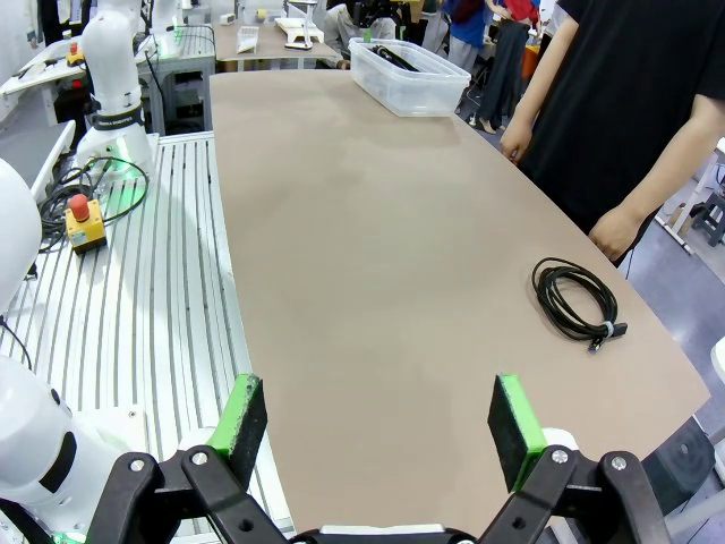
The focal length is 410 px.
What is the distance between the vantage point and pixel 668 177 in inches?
24.70

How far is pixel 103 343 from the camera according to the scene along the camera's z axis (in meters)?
0.537

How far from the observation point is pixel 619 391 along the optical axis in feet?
1.417

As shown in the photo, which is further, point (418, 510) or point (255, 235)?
point (255, 235)

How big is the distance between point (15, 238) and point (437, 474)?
38.4 centimetres

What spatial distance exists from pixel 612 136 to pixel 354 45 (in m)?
0.678

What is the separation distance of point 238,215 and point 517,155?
29.91 inches

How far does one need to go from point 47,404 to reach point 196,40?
2.291 meters

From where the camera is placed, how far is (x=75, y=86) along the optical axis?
5.985ft

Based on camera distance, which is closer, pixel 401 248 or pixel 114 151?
pixel 401 248

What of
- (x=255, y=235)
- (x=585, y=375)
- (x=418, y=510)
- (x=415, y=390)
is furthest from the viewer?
(x=255, y=235)

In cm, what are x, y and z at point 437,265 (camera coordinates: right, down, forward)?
(10.0, -2.2, 54.5)

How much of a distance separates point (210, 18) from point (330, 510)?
162.17 inches

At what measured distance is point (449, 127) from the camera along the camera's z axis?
90.3 cm

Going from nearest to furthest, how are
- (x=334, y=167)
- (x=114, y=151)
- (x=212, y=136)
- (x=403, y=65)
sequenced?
(x=334, y=167)
(x=114, y=151)
(x=403, y=65)
(x=212, y=136)

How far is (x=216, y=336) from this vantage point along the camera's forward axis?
58.7cm

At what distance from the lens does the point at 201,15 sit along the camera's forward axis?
3075 millimetres

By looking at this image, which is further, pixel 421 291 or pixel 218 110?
pixel 218 110

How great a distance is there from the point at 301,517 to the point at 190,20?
4.151 m

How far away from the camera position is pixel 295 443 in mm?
347

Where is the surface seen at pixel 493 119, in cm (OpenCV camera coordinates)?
(114.4, -143.6, 330.1)

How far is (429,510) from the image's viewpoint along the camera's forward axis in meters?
0.318

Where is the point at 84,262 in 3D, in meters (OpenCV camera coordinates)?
(-0.524, -0.037, 0.644)
